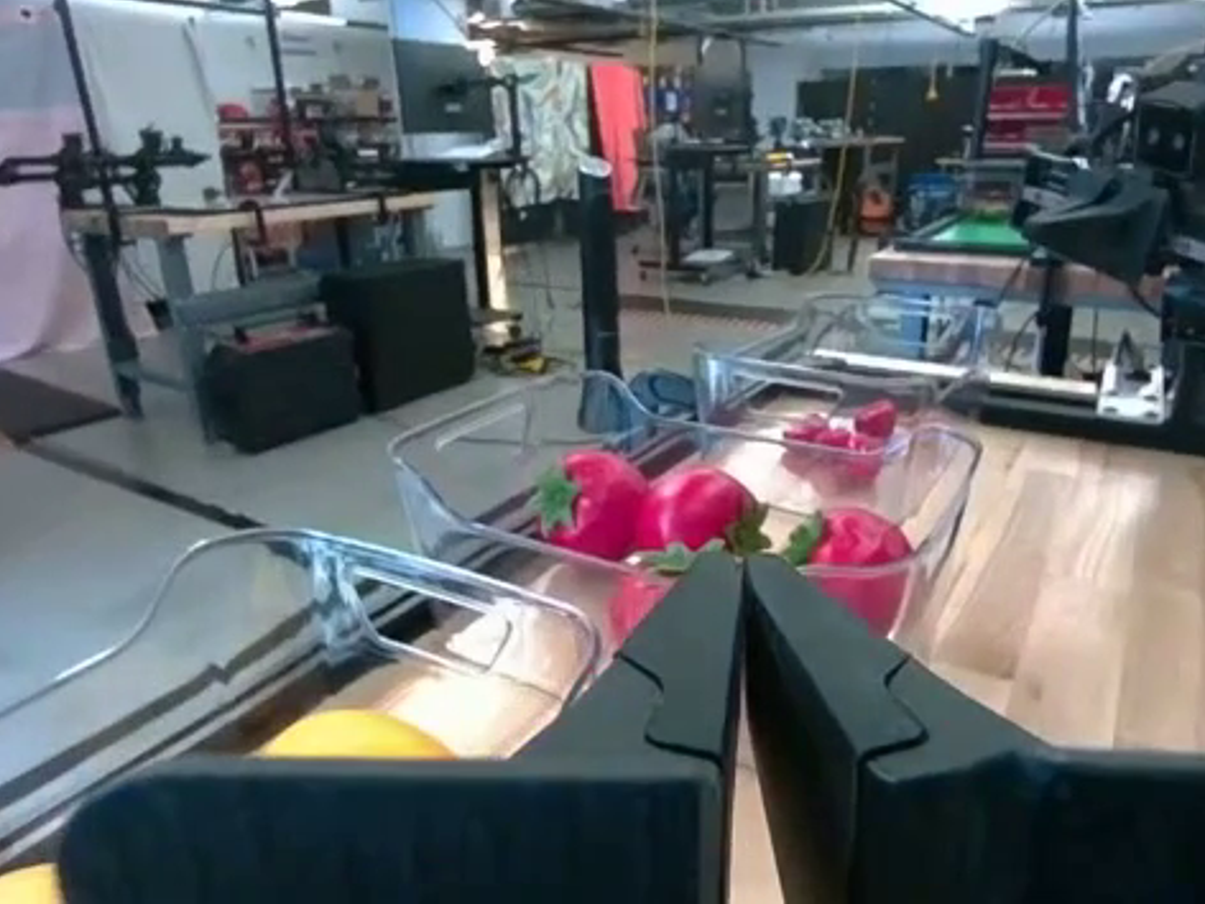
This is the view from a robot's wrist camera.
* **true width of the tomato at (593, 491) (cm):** 5.9
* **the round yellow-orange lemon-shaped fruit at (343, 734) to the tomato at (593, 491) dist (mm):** 206
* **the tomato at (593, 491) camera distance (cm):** 46.1
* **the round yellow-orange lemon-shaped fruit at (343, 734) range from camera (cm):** 28.3
